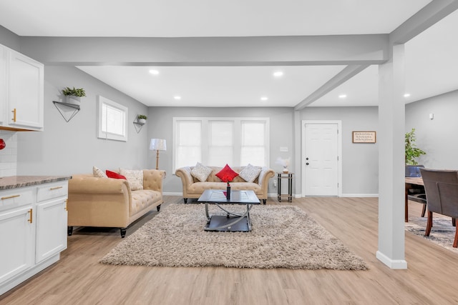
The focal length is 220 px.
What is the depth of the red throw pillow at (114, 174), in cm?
354.5
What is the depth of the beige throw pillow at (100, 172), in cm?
340.6
